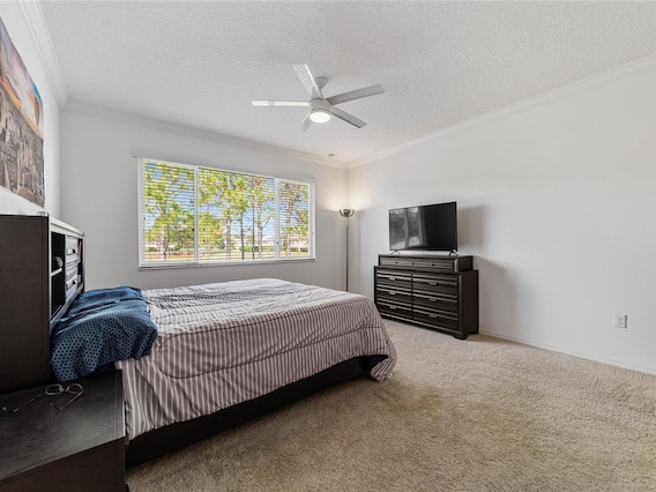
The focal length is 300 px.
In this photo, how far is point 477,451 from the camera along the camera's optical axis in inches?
64.0

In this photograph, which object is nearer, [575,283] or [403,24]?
[403,24]

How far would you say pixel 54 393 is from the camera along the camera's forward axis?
118 centimetres

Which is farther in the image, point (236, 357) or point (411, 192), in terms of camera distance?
point (411, 192)

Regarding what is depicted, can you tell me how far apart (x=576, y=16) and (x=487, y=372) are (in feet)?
9.11

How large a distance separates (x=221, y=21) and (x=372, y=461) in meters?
2.92

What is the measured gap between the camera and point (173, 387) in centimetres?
159

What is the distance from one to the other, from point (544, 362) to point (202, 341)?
3051mm

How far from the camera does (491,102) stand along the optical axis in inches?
128

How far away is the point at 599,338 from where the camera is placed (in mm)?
2773

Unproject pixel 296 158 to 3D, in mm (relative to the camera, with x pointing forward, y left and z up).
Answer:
(5041, 521, 1461)

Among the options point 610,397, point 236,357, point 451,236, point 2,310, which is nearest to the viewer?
point 2,310

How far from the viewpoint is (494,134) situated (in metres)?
3.55

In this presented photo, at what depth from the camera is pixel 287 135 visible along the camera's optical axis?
4272 millimetres

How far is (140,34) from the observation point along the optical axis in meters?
2.24

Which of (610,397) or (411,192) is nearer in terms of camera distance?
(610,397)

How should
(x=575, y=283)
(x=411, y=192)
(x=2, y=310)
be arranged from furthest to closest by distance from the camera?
(x=411, y=192) → (x=575, y=283) → (x=2, y=310)

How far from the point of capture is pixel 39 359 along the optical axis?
123 cm

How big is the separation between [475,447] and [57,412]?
1931mm

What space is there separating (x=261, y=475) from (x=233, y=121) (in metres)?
3.63

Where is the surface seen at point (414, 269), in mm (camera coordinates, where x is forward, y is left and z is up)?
(4072, -1191, -324)

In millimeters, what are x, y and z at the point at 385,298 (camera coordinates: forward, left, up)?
(4511, -876, -796)

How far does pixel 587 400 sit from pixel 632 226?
1.61 metres
